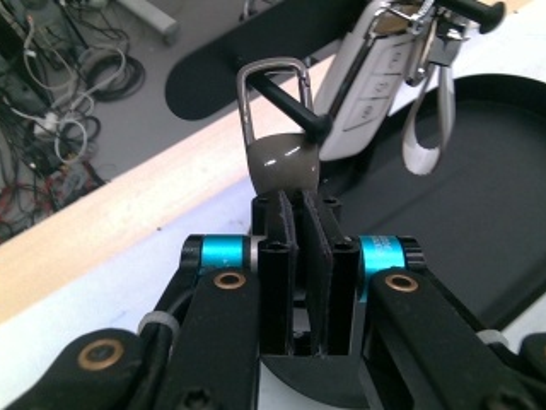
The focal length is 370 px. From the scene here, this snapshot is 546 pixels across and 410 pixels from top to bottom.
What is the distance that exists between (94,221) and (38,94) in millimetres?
1201

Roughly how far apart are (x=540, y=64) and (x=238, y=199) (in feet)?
0.984

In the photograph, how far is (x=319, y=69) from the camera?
38.7 cm

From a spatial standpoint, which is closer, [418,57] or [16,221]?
[418,57]

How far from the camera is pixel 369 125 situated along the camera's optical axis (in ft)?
0.526

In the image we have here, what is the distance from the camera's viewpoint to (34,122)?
120.1 centimetres

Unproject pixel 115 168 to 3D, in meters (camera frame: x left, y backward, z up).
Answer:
(0.501, -1.147, 0.116)

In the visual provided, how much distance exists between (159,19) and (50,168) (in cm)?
68.3

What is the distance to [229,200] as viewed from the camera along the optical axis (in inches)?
11.89

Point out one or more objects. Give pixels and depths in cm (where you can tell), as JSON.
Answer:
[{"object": "black peg", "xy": [294, 106]}, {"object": "white car key", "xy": [364, 94], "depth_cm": 14.5}, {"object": "glossy grey-brown fob", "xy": [284, 161]}]

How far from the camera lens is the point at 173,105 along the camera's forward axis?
0.115 m

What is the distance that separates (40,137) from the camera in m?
1.189

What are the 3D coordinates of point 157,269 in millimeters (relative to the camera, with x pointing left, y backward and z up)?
(89, -280, -49)

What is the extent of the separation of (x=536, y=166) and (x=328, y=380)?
0.226m

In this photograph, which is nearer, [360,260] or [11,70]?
[360,260]

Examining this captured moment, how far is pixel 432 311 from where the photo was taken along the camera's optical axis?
0.062 meters

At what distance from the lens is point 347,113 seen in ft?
0.479

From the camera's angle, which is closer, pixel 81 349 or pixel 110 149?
pixel 81 349
